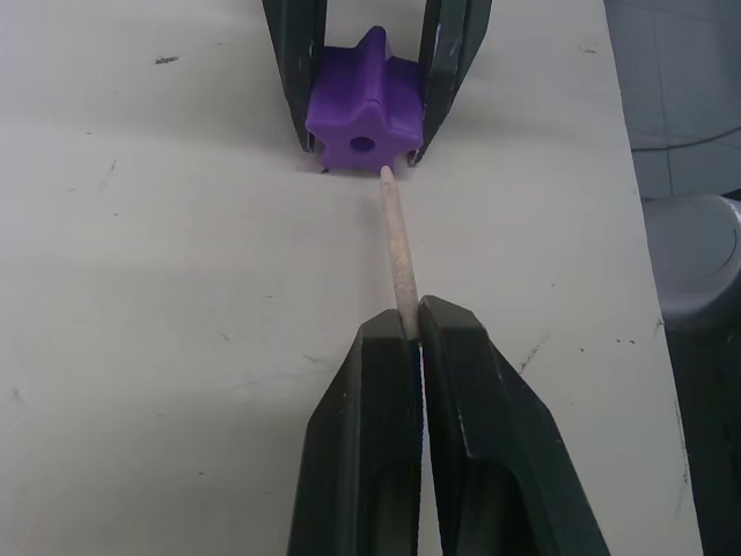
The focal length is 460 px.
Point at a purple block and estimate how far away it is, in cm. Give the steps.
Location: (364, 116)
Edges: (364, 37), (364, 168)
Size in pixels = 168 - 37 = 131 px
Actual size ≈ 3.6 cm
Depth = focal length · actual size / size in pixels = 460 · 3.6 / 131 = 12.6 cm
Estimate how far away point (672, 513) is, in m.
0.107
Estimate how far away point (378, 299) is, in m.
0.122
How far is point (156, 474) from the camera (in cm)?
10.0
